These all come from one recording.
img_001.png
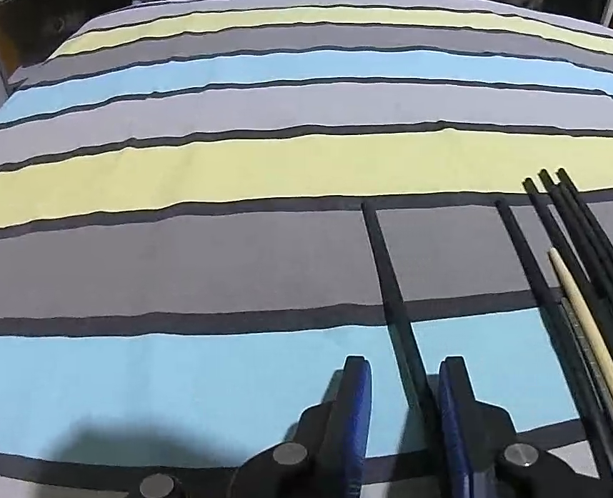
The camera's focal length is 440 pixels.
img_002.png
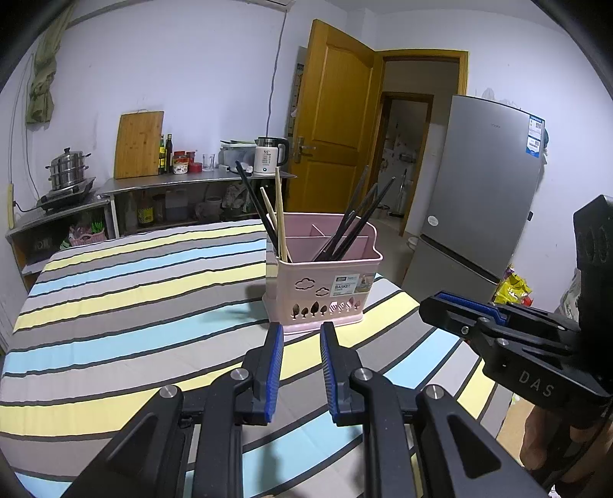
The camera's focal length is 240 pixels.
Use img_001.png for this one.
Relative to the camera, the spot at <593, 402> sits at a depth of 11 cm.
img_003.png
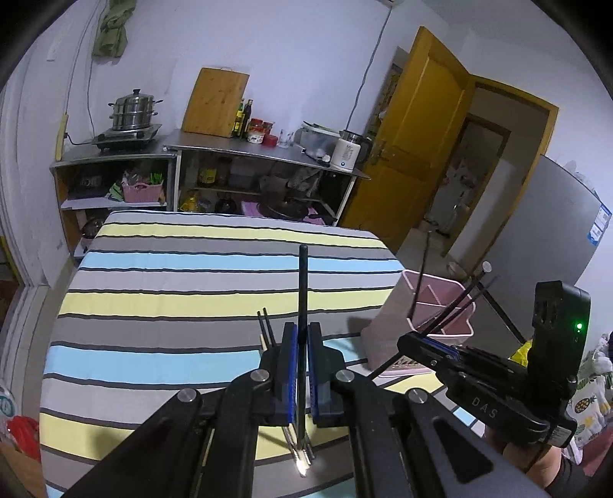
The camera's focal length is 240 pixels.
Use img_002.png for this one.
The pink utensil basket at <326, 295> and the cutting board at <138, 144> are 153 cm apart.
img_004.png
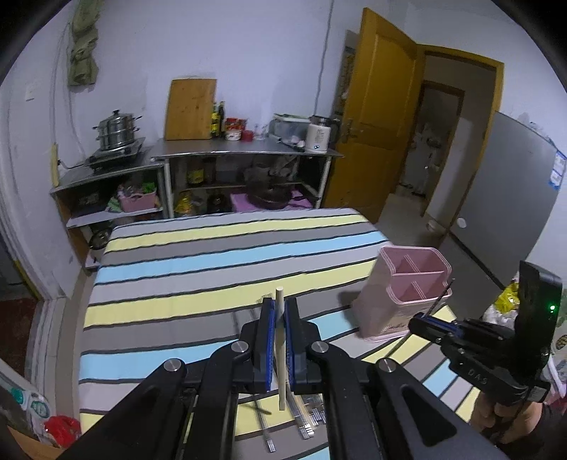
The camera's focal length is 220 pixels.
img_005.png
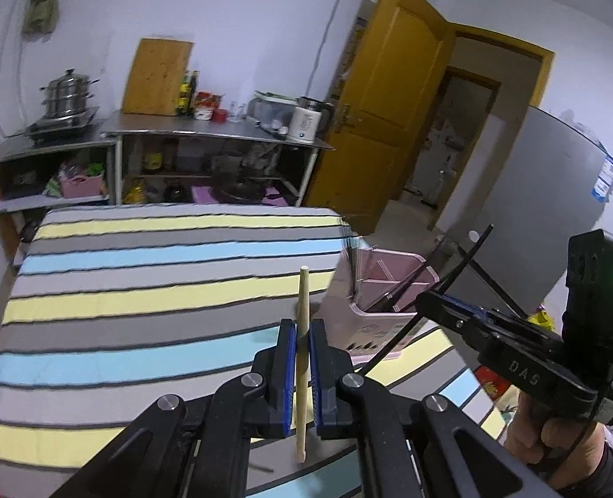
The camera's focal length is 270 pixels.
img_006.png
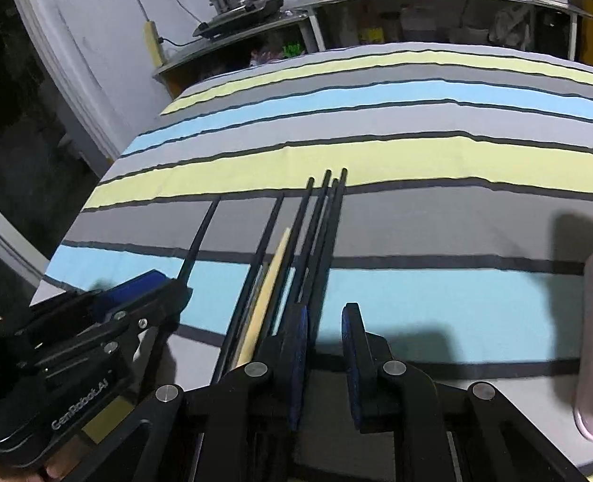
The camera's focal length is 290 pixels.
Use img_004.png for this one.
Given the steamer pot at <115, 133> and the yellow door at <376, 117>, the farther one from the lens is the yellow door.
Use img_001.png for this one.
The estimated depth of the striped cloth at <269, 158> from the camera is 20 cm.
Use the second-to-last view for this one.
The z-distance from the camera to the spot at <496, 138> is 215 cm.
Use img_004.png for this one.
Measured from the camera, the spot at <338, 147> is 140 cm away.
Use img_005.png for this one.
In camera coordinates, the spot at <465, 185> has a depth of 260 cm.
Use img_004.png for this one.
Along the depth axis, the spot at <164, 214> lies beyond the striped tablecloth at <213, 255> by 67 cm.
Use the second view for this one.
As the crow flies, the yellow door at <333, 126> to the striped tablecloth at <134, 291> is 169 cm.
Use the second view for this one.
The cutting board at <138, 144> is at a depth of 106 cm.
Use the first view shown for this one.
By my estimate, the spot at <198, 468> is 11 cm from the camera.
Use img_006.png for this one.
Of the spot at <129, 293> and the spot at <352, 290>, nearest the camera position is the spot at <352, 290>.
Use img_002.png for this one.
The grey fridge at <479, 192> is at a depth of 79 cm.
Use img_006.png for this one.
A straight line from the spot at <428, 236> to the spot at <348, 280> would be 5 cm long.
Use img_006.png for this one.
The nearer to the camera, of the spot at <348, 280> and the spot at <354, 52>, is the spot at <348, 280>.
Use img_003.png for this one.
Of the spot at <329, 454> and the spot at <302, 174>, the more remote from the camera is the spot at <302, 174>.
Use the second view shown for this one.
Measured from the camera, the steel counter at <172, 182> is 101 cm away.
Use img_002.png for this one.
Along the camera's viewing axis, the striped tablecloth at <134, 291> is 33 cm out.
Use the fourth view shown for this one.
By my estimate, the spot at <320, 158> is 153 cm from the camera.
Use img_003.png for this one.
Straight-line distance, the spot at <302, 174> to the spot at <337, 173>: 31 cm.
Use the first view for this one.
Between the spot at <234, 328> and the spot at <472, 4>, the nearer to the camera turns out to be the spot at <234, 328>.
